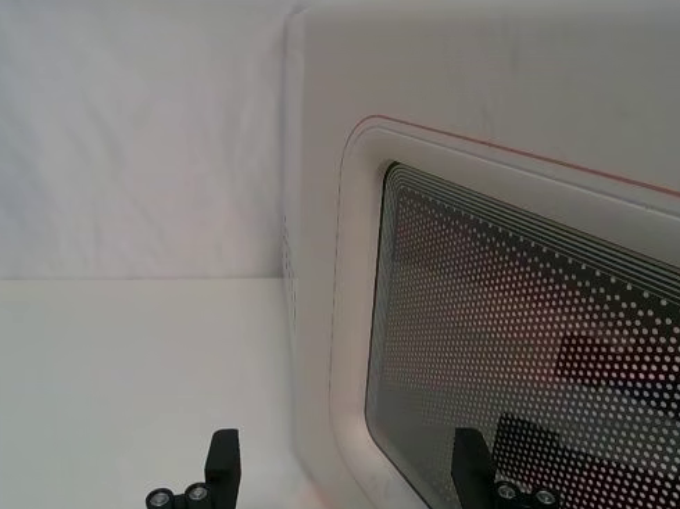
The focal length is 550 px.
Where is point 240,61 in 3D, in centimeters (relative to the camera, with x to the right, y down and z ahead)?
(-9.0, -17.4, 49.4)

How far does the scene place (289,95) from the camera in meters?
0.496

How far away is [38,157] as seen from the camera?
19.69 inches

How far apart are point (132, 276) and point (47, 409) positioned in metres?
0.216

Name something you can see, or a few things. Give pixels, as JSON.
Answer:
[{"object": "dotted window", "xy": [561, 384]}]

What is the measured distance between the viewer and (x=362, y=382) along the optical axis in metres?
0.279

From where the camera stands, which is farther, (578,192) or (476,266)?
(476,266)

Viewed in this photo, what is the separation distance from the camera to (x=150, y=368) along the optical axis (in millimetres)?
412

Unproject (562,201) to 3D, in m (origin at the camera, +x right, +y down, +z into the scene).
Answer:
(0.056, -0.013, 0.141)

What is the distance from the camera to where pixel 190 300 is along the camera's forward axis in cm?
52.1

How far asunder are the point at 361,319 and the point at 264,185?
30.9cm

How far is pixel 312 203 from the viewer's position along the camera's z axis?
0.808ft

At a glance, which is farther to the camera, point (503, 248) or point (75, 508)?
point (75, 508)

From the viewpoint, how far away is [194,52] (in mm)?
484

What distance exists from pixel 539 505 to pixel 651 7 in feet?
0.411

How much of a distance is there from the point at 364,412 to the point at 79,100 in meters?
0.388

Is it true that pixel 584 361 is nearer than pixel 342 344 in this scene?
Yes

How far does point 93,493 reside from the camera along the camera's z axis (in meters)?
0.298
